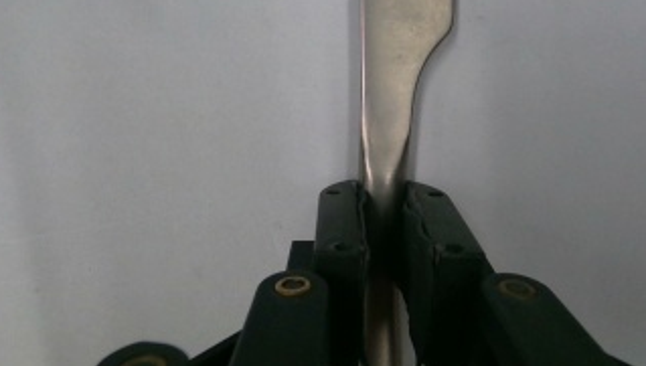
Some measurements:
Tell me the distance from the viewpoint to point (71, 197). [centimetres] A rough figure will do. 11 cm
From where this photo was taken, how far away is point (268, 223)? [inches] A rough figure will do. 4 in
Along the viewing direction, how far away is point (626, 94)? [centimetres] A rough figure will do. 10 cm
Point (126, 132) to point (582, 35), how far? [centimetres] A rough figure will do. 11 cm
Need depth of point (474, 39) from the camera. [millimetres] 101 mm
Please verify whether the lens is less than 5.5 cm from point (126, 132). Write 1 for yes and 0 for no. 0
